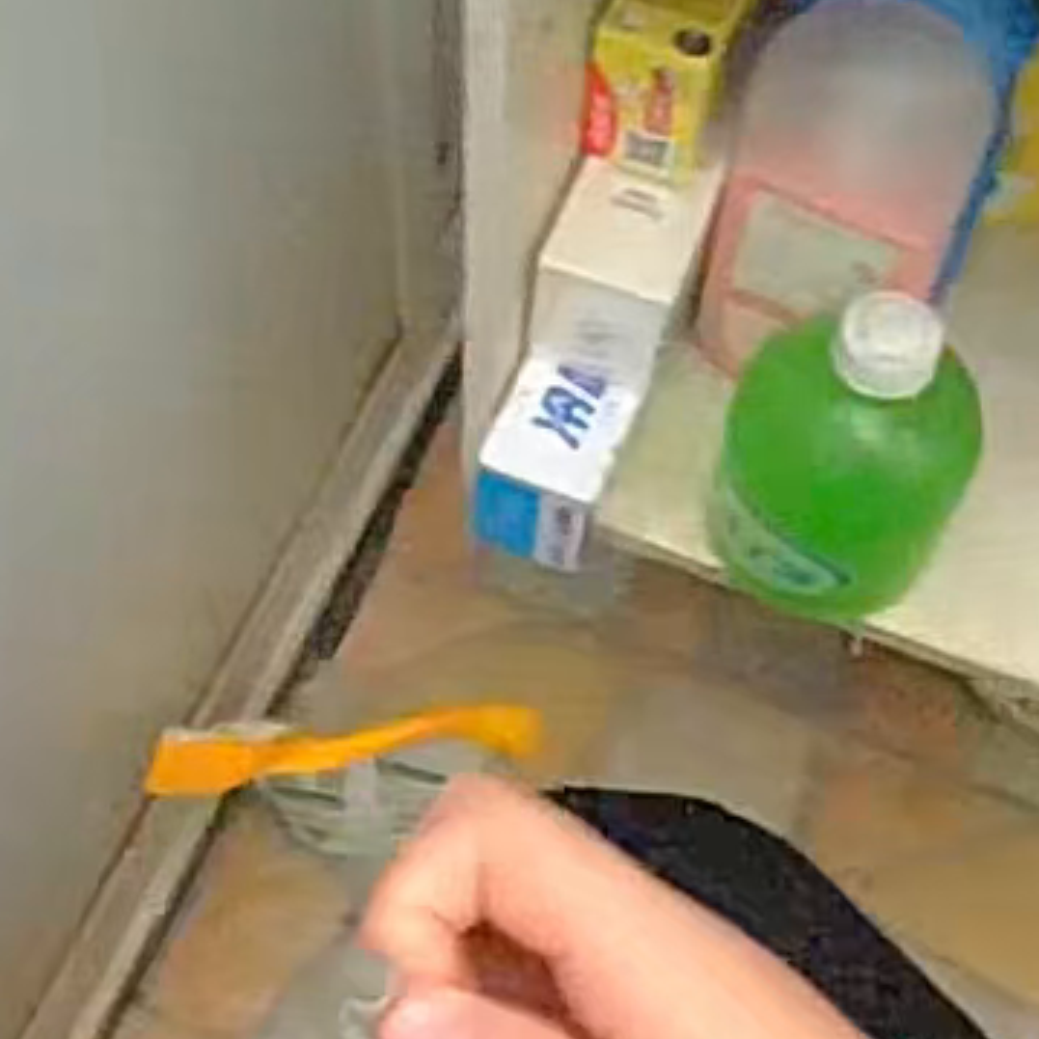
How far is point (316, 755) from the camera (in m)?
0.694
